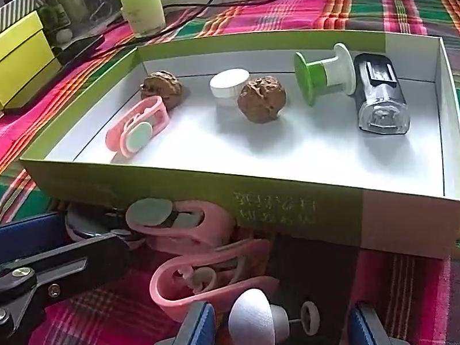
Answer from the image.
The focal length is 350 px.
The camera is 12.4 centimetres above the table.
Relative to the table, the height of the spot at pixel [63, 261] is 4.1 centimetres.
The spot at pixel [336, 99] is 0.0 centimetres above the table.
